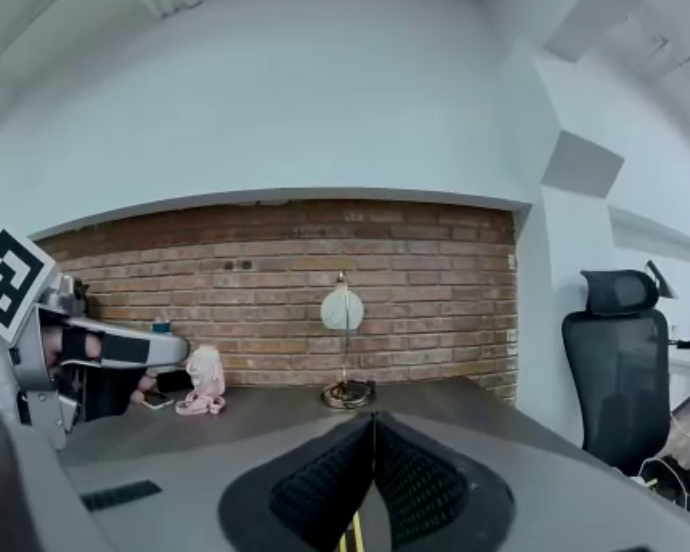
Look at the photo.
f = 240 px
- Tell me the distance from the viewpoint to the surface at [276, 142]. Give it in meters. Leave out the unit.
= 0.760
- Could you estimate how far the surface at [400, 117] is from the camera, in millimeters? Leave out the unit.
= 772
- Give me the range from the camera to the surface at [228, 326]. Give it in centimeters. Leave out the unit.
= 84.2
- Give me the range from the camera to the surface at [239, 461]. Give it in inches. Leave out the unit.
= 14.7
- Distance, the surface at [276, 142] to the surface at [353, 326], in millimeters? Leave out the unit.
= 655
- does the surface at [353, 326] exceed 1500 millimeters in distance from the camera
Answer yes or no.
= no
